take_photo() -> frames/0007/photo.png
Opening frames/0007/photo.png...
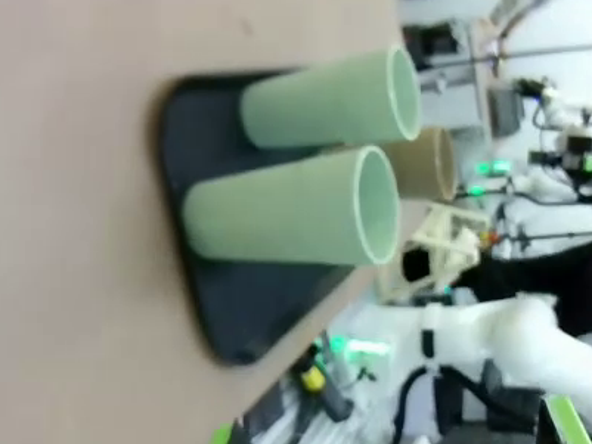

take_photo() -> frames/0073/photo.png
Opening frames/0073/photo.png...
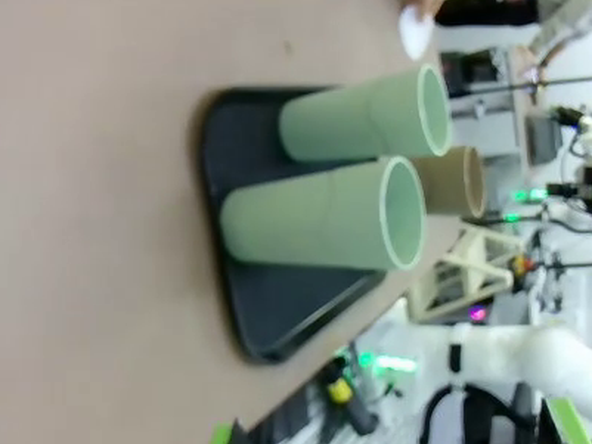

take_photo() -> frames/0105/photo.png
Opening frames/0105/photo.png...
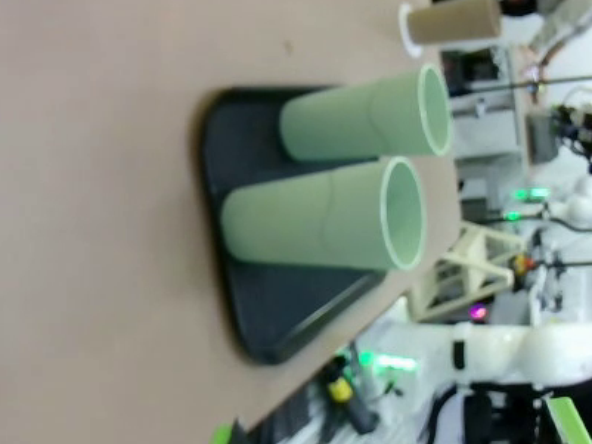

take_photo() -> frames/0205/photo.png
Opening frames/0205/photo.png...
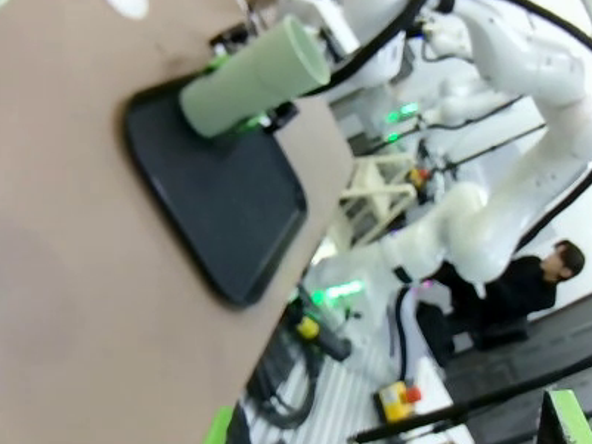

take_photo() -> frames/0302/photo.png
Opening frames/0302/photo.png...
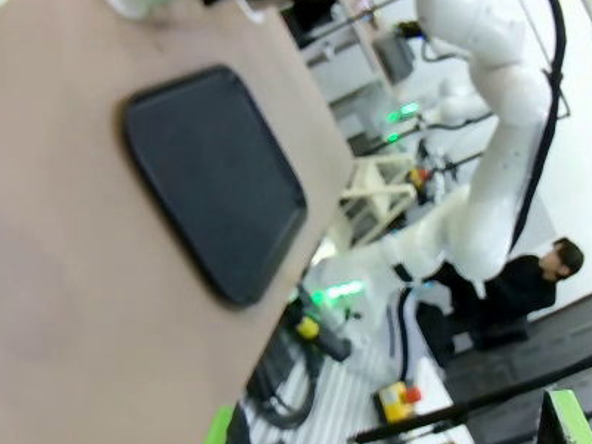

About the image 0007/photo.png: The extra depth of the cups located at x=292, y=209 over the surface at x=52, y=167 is 5.4 centimetres.
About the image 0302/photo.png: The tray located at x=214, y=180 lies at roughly 64.4 centimetres from the camera.
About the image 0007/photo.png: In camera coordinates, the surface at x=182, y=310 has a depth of 43.4 centimetres.
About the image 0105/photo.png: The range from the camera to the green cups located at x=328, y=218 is 40.1 centimetres.
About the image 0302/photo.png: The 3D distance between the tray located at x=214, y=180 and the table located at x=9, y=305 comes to 34.5 centimetres.
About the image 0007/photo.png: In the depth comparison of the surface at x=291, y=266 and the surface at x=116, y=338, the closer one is the surface at x=116, y=338.
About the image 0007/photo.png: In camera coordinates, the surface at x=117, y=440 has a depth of 35.6 centimetres.
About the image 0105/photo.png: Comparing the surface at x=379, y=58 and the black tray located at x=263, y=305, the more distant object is the surface at x=379, y=58.
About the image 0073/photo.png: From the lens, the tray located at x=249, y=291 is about 49.2 centimetres away.
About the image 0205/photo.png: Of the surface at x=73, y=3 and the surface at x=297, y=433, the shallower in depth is the surface at x=73, y=3.
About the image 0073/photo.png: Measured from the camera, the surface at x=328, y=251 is 41.4 centimetres away.
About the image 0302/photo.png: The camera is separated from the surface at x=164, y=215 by 53.6 centimetres.
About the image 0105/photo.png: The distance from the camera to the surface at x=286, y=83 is 56.8 centimetres.
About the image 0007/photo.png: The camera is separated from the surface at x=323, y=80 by 46.6 centimetres.
